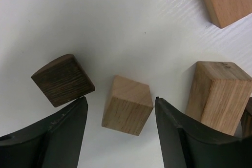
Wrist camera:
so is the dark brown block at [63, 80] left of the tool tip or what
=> Yes
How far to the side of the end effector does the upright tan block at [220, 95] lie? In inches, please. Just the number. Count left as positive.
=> -2.6
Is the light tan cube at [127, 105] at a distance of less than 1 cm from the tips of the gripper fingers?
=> No
